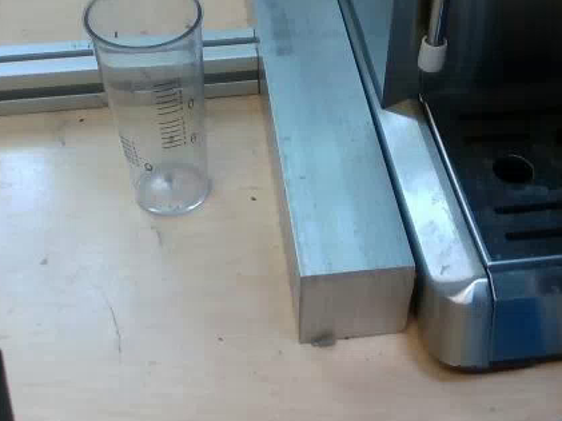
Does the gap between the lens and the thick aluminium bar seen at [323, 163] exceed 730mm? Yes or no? No.
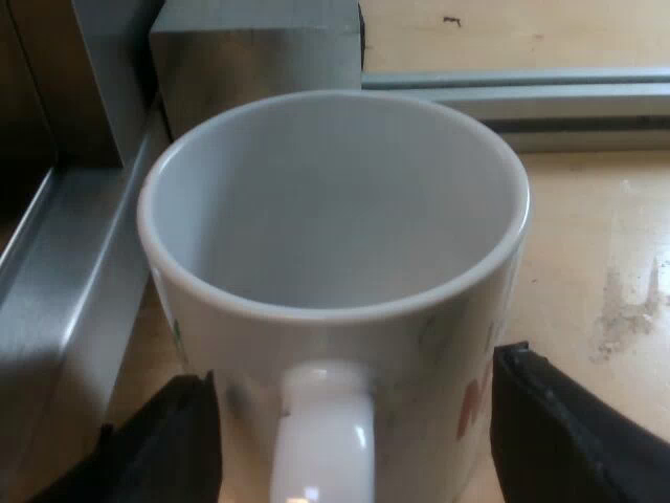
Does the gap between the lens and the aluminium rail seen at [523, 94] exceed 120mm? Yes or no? Yes.
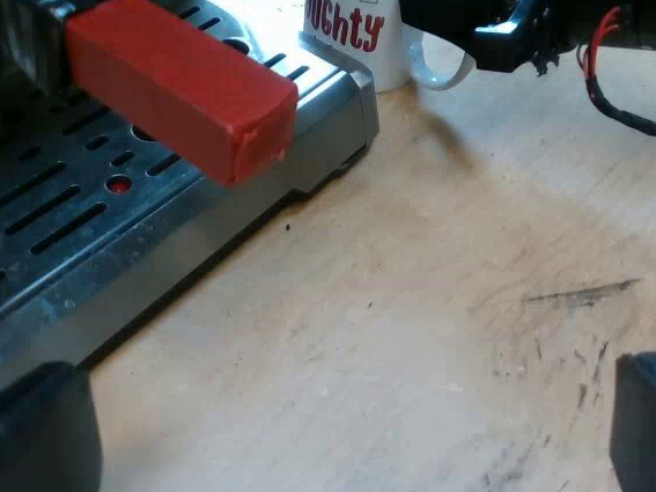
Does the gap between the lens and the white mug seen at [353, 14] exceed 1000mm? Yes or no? No.
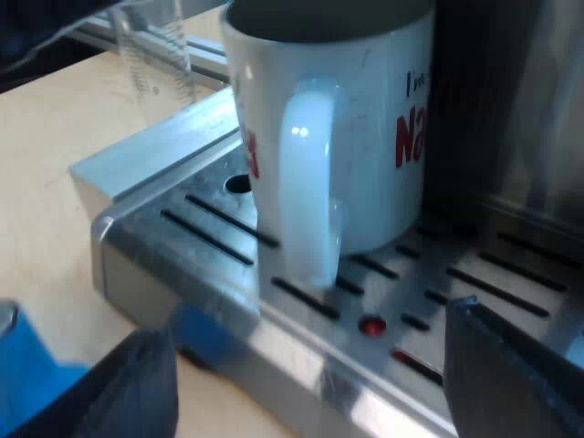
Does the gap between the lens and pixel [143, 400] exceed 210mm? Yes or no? No.
